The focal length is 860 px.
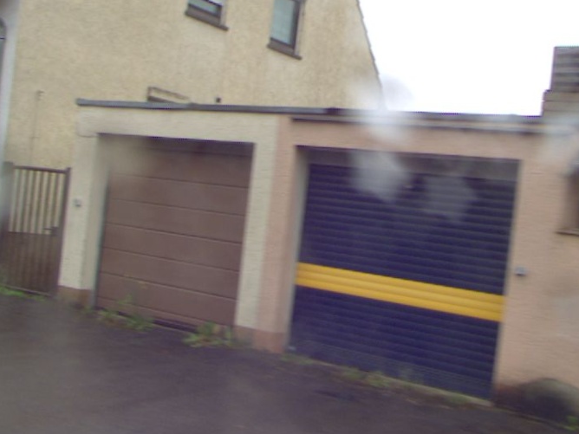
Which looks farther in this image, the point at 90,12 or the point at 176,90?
the point at 176,90

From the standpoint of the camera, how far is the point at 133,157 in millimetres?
10726

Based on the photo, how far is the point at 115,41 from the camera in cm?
1318

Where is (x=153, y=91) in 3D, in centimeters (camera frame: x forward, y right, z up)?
(1386, -218, 195)

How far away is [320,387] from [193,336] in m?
2.17

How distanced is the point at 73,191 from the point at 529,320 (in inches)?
239

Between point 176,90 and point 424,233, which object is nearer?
point 424,233

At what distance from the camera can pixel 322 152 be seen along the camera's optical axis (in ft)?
30.1

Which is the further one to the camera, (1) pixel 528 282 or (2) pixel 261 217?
(2) pixel 261 217

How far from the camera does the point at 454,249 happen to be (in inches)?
325

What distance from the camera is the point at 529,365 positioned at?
24.6ft

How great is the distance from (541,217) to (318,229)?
8.31 feet

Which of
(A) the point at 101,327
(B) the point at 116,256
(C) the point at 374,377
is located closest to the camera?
(C) the point at 374,377

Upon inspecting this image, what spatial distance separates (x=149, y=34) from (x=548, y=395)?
888 cm

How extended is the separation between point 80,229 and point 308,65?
304 inches

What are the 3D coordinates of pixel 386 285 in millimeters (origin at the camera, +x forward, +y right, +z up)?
(8682, 984, -669)

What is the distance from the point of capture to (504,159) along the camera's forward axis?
778 centimetres

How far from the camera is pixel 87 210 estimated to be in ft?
35.5

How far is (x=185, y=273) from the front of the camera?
10.2 metres

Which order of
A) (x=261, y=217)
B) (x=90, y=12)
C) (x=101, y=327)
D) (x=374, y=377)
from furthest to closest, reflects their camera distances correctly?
1. (x=90, y=12)
2. (x=101, y=327)
3. (x=261, y=217)
4. (x=374, y=377)

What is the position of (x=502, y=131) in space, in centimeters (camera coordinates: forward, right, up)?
(770, 192, 74)

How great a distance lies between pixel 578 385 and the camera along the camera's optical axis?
7.23 meters

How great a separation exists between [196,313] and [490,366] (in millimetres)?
3632
